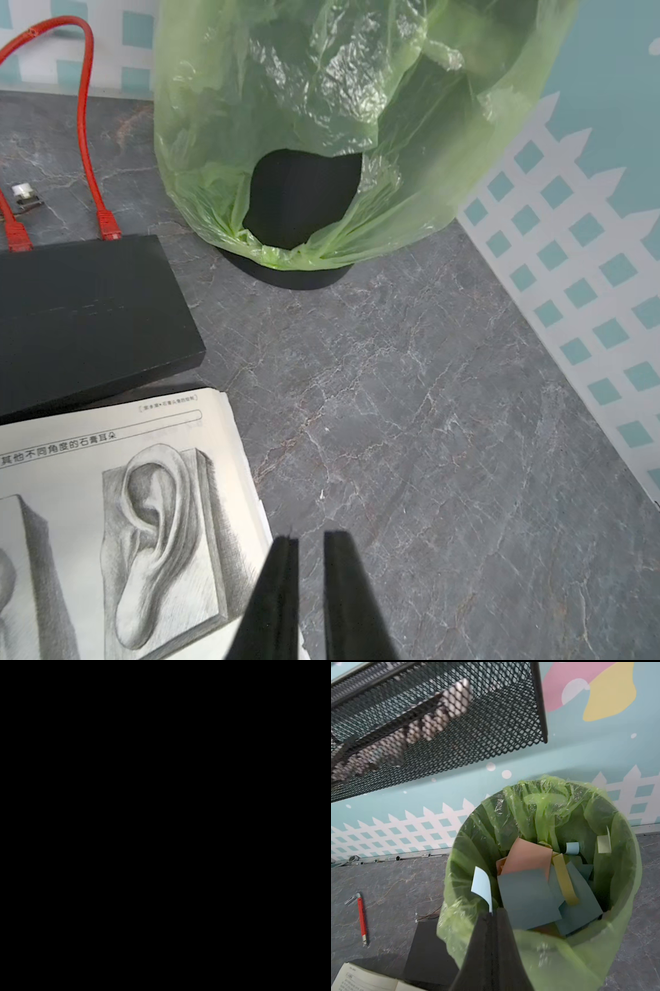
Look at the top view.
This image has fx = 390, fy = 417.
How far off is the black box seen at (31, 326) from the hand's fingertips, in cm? 22.5 cm
